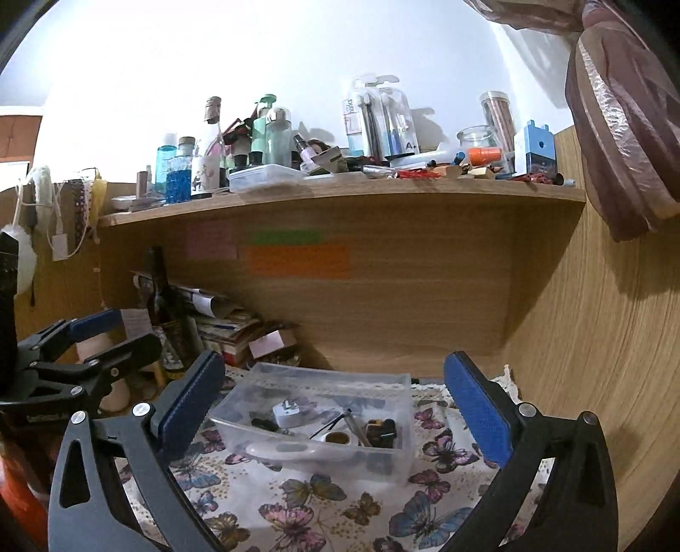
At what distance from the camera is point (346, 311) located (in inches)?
20.03

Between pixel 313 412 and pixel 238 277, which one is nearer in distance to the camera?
pixel 313 412

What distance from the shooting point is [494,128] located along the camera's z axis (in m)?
0.275

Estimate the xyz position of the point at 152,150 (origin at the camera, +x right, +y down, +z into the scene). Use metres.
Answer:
(-0.514, -0.372, 0.542)

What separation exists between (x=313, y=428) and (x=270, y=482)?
0.123 metres

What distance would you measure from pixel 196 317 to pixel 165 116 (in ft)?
1.882

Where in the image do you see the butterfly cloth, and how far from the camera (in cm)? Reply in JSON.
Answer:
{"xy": [297, 500], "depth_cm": 23.0}

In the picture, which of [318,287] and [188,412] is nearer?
[188,412]

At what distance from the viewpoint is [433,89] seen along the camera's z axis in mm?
387

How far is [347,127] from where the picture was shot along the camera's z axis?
1.297 feet

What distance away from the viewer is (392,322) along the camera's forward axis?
0.493 m

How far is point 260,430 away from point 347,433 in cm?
11.6

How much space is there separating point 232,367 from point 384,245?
369 millimetres

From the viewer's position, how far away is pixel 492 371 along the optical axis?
46.2 cm

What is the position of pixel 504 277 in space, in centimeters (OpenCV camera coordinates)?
(32.3, -0.8, 42.2)

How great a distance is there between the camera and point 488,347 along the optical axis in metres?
0.457

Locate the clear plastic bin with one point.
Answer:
(399, 424)

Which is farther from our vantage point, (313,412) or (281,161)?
(313,412)

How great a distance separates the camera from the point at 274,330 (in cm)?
48.9
